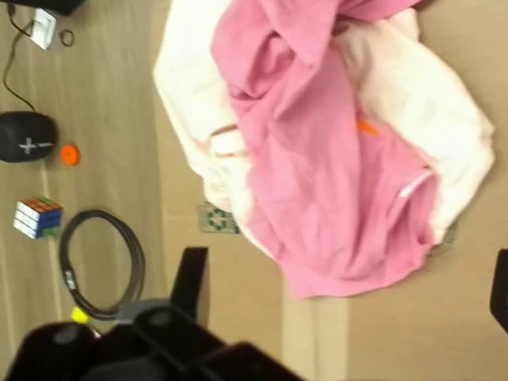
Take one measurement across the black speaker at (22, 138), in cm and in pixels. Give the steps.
Actual size ≈ 9.4 cm
Opposite edges: (22, 110), (22, 162)
Size in pixels = 162 - 110 = 52 px
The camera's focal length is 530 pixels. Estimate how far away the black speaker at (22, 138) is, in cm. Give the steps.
Distance = focal length · actual size / size in pixels = 530 · 9.4 / 52 = 95.8 cm
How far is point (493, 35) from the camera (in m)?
0.398
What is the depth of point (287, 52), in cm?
40.1
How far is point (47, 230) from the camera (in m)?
1.033
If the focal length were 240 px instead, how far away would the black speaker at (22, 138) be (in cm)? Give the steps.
Distance = focal length · actual size / size in pixels = 240 · 9.4 / 52 = 43.4 cm
